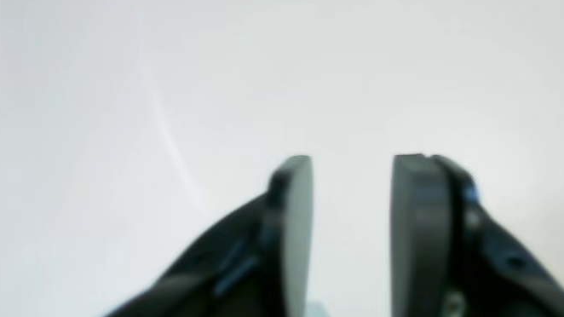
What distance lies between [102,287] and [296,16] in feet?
0.549

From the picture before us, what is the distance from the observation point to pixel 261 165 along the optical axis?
0.233 m

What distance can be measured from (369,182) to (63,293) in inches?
5.83

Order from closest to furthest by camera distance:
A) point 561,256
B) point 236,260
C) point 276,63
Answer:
point 236,260
point 561,256
point 276,63

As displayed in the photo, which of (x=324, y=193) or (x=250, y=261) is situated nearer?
(x=250, y=261)

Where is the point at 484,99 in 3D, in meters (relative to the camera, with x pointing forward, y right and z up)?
(0.224, 0.101, 0.030)

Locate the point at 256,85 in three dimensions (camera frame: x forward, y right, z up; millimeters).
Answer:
(251, -11, 36)

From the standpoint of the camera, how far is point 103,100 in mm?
264

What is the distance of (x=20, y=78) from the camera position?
27.8 cm

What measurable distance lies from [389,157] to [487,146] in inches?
1.90

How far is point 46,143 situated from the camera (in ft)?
0.850

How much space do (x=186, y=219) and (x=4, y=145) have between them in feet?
0.339

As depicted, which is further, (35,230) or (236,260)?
(35,230)

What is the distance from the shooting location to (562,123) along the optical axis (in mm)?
211

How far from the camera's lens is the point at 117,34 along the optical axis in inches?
11.01

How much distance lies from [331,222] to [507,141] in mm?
95

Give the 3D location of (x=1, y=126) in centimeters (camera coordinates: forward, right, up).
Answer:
(26.8, -13.9, 1.4)

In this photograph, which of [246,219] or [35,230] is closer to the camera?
[246,219]

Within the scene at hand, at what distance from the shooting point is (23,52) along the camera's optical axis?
285mm

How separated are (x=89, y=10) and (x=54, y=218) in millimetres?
119

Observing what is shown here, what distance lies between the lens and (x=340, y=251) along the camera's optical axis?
208 millimetres

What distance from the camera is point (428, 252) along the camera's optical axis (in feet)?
0.277

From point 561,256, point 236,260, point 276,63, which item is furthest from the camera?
point 276,63
